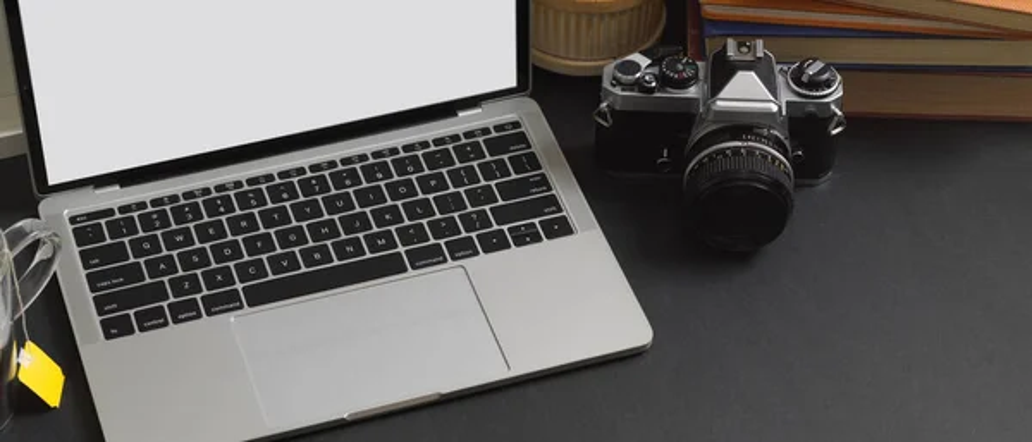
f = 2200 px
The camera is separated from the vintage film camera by 124 centimetres.
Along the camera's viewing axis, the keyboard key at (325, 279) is 123 centimetres out.
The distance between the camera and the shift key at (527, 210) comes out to 126 centimetres.
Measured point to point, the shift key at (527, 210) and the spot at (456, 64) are 10 centimetres apart.
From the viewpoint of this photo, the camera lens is 122 centimetres away.
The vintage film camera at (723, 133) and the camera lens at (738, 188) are 4 centimetres apart.
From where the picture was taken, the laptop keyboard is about 125 centimetres away.
